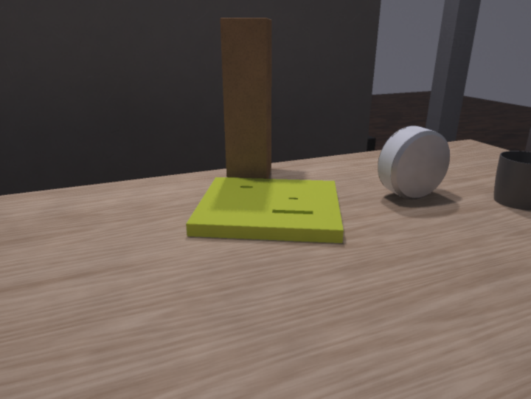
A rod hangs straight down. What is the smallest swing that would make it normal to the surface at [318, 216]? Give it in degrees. 0
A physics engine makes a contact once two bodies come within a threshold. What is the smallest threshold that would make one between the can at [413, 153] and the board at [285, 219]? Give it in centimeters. 5.3
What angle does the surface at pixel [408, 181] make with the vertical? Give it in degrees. 0
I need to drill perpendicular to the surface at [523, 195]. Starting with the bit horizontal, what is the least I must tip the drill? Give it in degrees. 6
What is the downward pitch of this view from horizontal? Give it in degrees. 22
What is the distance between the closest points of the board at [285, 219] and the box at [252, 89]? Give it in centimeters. 0.7
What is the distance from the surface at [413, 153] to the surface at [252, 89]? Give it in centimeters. 20.4
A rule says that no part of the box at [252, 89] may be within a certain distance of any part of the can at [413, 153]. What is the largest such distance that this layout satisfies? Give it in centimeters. 13.9
